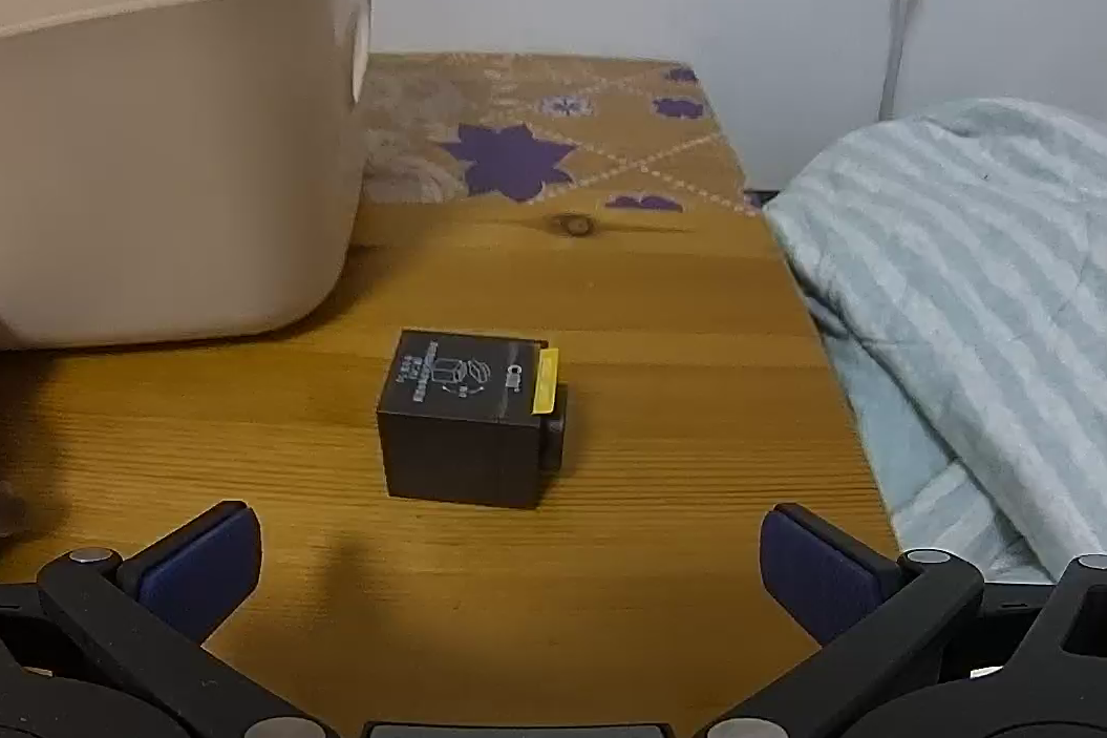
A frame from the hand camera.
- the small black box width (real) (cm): 4.5
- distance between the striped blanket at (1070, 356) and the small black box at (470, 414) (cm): 23.3
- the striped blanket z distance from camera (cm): 24.9
